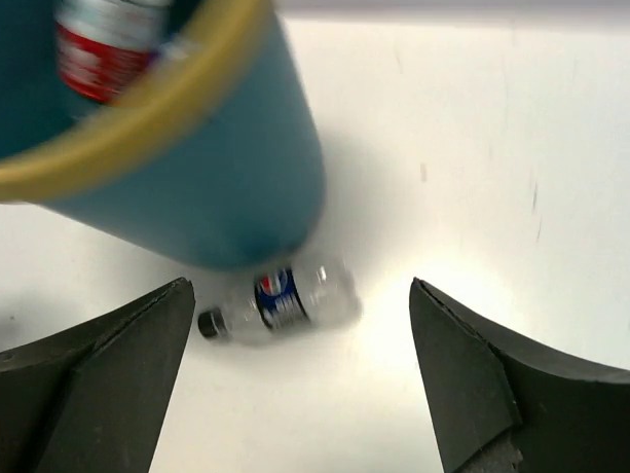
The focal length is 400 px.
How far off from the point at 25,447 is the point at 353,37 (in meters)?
0.554

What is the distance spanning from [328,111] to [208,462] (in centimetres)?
40.5

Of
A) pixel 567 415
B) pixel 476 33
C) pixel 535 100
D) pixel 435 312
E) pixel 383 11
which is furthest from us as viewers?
pixel 383 11

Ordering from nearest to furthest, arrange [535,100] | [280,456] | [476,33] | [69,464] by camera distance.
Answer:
[69,464] < [280,456] < [535,100] < [476,33]

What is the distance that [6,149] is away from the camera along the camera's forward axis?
29.1cm

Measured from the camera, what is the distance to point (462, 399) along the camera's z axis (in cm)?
9.6

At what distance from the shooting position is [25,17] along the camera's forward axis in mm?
311

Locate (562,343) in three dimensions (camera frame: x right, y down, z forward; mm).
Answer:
(217, 94, 345)

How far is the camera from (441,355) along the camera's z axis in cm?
11.2

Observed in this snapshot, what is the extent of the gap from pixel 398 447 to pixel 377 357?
0.259ft

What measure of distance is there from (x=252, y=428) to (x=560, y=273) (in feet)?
1.067

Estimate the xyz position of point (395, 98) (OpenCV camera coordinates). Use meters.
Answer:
(0.095, -0.163, 0.477)

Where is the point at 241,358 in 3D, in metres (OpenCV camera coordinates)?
(-0.076, 0.125, 0.411)

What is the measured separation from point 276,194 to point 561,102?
1.080 feet

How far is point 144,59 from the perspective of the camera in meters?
0.326

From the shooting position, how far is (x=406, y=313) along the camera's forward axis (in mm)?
387

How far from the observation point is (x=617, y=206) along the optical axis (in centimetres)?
37.5

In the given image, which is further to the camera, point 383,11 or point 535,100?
point 383,11

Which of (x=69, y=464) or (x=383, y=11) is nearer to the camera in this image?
(x=69, y=464)

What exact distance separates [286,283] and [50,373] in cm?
29.6

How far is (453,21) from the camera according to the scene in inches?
19.54

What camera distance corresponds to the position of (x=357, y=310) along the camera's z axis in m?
0.400

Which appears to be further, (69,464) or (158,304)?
(158,304)
